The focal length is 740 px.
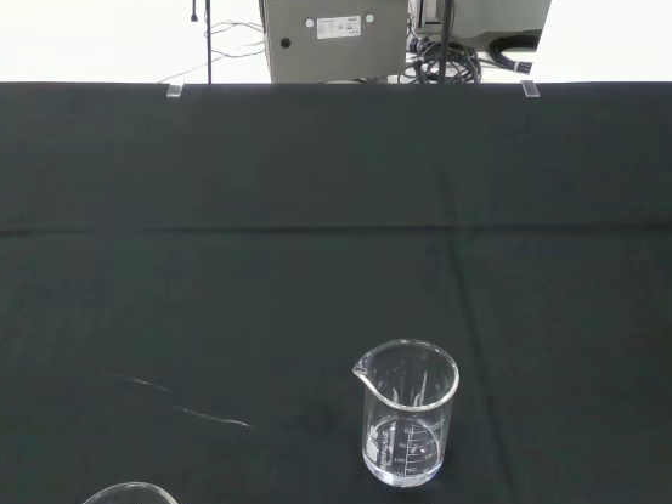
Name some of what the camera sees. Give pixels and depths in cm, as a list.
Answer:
- grey metal box (329,23): 213.9 cm

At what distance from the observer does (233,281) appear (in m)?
0.733

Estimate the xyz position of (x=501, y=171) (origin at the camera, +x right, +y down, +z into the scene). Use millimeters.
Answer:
(198, -96, 886)

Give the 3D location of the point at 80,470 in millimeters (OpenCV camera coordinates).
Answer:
(-193, 166, 568)

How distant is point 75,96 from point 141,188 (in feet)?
0.804

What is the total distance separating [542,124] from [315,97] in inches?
12.01

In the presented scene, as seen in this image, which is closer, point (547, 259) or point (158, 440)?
point (158, 440)

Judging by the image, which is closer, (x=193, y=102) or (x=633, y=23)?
(x=193, y=102)

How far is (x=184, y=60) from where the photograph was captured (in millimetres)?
2546

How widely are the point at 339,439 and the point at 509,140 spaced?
1.656 ft

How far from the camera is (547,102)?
3.337ft

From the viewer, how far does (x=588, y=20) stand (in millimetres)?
1387

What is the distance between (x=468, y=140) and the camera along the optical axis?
37.00 inches

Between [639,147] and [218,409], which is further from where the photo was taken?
[639,147]

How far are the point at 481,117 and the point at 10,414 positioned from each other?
66.9 cm

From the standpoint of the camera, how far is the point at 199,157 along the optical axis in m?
0.902

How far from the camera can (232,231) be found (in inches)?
31.19

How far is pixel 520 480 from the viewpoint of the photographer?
56.4 centimetres
